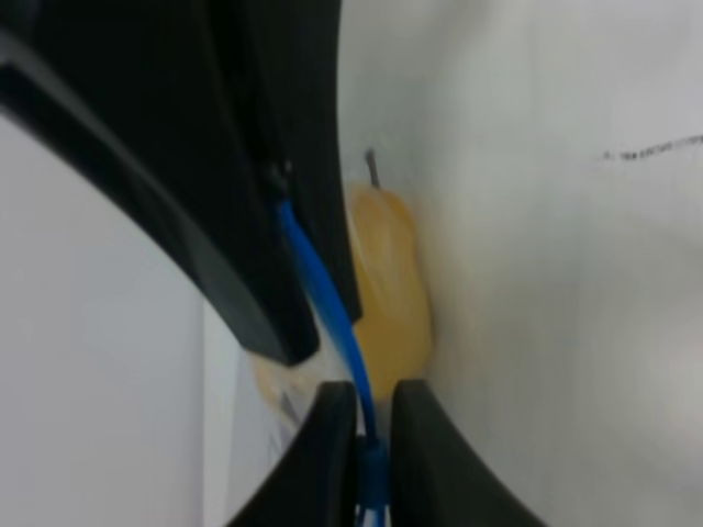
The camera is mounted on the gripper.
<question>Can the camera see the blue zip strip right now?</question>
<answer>Yes</answer>
